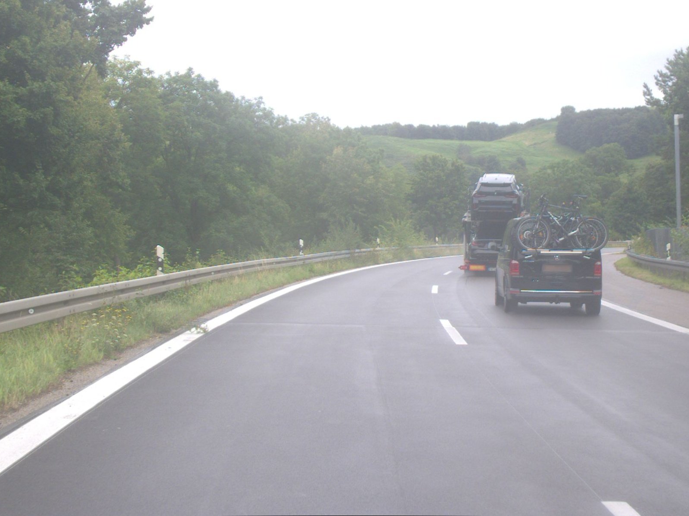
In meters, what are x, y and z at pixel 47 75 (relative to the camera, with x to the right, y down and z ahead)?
(-5.85, -3.57, 29.05)

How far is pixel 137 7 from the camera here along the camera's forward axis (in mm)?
47831

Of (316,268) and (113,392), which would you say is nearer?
(113,392)

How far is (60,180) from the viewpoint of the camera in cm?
3083

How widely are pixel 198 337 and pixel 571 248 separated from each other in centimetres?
891

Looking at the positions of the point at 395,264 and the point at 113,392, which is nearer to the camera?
the point at 113,392

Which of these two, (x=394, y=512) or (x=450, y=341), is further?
(x=450, y=341)

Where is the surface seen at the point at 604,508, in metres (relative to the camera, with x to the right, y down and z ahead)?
(1.49, 1.43, 8.48)

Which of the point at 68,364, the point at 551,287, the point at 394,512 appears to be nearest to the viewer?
the point at 394,512

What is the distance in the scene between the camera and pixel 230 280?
3382cm

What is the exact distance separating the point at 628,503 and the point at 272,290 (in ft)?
92.9

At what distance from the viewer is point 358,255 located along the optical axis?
64.6m

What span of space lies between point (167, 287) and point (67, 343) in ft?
26.8

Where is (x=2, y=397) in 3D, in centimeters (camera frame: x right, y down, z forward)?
(-282, 115, 1219)

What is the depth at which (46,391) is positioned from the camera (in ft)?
43.3

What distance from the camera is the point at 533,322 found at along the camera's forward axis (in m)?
26.9

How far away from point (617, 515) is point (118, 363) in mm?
9548

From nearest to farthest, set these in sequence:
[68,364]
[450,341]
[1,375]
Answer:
[1,375] → [68,364] → [450,341]

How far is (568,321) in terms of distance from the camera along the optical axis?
1078 inches

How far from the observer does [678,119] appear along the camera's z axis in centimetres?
6846

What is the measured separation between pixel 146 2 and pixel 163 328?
27.8 metres

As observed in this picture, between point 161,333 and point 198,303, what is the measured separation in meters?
5.10

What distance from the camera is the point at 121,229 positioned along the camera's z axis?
64.1 meters
